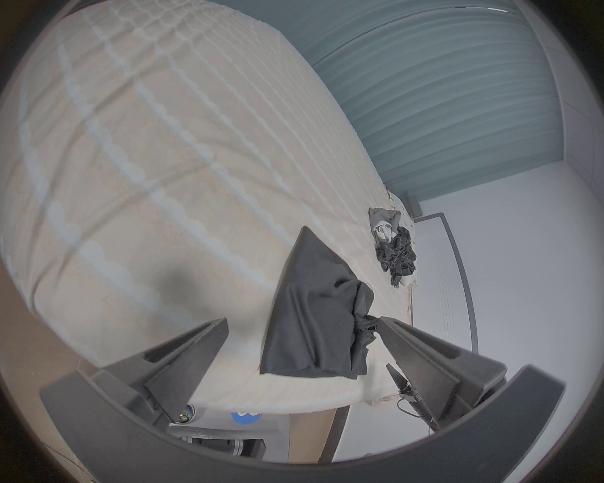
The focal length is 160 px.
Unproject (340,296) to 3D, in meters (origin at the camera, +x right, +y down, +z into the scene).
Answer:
(0.072, 0.099, 0.281)

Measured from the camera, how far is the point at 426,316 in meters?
0.869

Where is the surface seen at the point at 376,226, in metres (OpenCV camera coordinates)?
(0.285, -0.056, 0.582)

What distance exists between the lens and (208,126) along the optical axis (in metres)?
0.169

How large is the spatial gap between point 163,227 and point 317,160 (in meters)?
0.359

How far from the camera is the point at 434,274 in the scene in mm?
1006

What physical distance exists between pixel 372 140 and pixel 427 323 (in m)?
1.546

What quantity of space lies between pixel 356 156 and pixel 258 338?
0.858 meters

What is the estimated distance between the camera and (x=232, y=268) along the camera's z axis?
0.163 metres

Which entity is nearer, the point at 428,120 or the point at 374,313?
the point at 374,313

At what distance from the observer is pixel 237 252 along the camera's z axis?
0.564ft

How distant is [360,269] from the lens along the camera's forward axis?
41.8 centimetres

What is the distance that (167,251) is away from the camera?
0.384 ft

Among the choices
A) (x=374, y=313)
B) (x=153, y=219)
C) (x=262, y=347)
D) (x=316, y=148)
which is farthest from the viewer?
(x=374, y=313)

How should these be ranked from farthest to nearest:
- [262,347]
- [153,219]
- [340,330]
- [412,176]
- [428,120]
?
[412,176] > [428,120] > [340,330] > [262,347] > [153,219]

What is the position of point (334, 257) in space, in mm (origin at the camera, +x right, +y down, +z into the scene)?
(64, 30, 307)

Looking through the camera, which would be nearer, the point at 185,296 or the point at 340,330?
the point at 185,296

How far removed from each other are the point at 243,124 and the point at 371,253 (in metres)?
0.503

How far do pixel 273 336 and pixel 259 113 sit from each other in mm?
355

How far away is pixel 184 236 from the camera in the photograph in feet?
0.433

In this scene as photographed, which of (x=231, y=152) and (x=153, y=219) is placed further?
(x=231, y=152)

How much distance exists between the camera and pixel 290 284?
0.201 meters

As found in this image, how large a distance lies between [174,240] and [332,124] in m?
0.720
